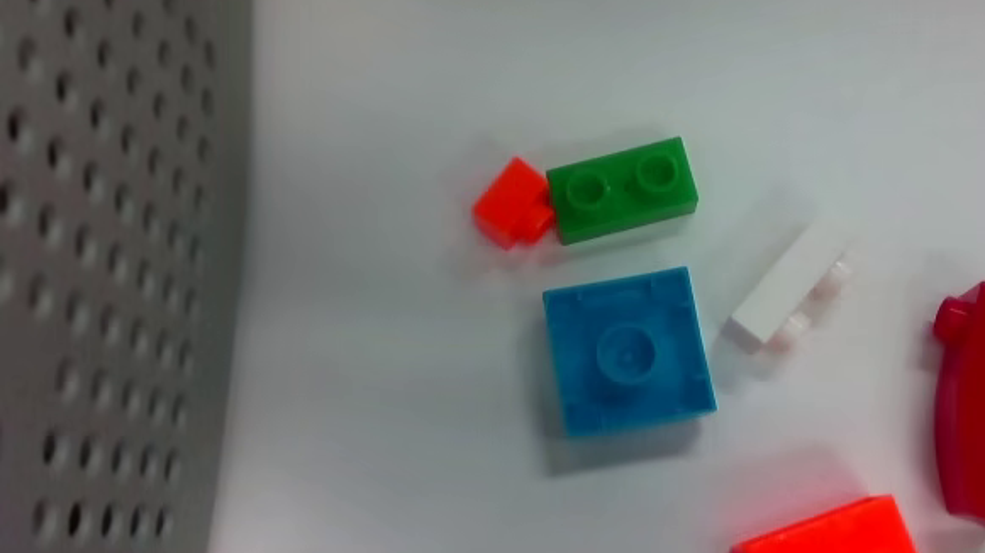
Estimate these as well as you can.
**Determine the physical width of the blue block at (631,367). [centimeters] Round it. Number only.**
3

